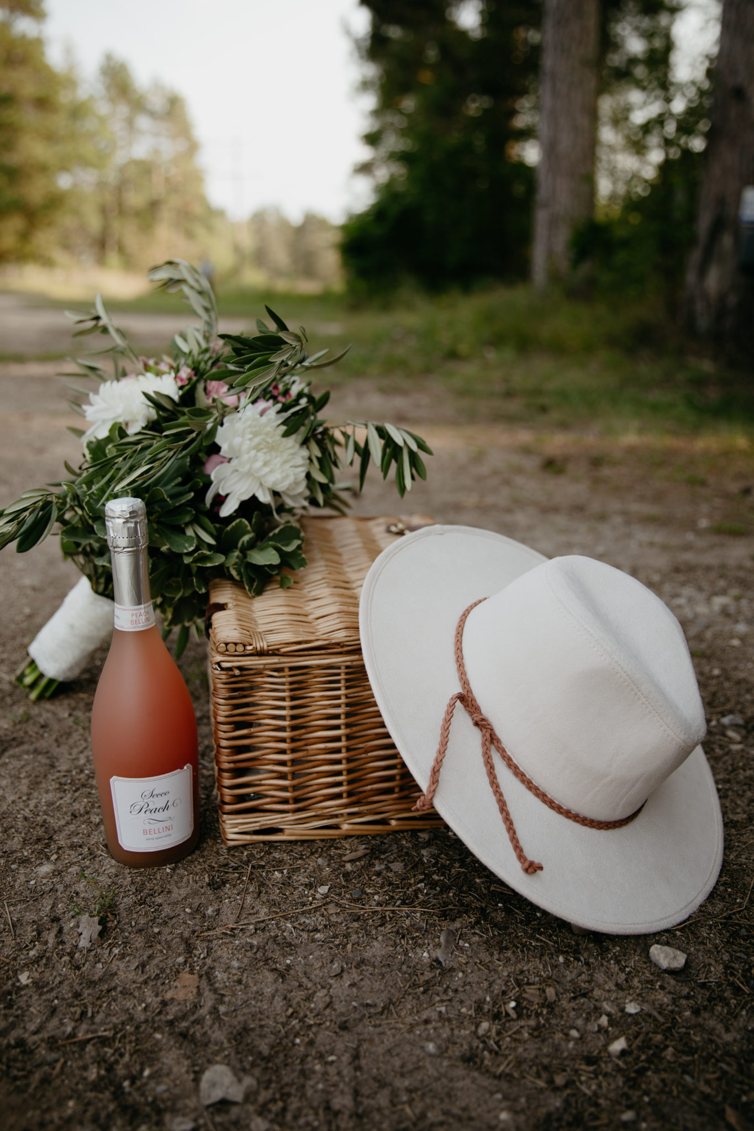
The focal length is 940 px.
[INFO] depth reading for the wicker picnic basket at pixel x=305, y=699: 80.5 cm
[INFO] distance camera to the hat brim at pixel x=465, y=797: 70.6 cm
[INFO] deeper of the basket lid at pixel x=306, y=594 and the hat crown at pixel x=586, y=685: the basket lid
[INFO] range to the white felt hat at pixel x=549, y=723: 70.7 cm
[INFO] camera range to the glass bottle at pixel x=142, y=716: 74.1 cm
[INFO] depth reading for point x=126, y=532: 68.3 cm
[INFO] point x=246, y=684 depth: 79.4 cm
